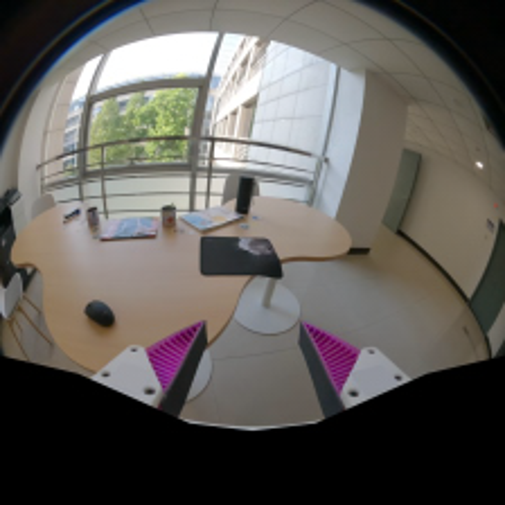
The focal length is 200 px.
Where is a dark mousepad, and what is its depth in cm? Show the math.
Pixel: (217, 255)
Endpoints: (200, 254), (277, 258)
Size in pixels = √((277 - 200)² + (258 - 254)²) = 77 px
Actual size ≈ 29.2 cm
Distance = focal length · actual size / size in pixels = 200 · 29.2 / 77 = 75.8 cm
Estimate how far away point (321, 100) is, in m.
1.996
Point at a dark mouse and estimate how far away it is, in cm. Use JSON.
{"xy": [98, 312], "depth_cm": 36.1}
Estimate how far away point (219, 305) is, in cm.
52.5
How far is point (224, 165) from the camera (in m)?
2.045
